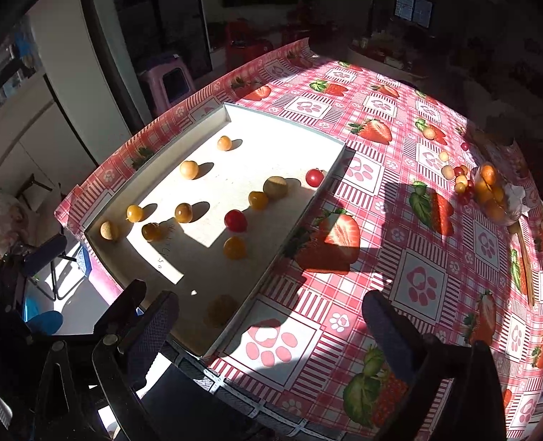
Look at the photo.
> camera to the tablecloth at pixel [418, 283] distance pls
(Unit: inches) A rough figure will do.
8
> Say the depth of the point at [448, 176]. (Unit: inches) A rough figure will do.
11
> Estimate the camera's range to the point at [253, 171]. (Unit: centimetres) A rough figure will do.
28
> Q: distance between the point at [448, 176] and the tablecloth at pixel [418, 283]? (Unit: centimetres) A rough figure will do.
21
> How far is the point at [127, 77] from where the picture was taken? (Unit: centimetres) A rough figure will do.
82
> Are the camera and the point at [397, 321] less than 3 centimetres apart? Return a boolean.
False
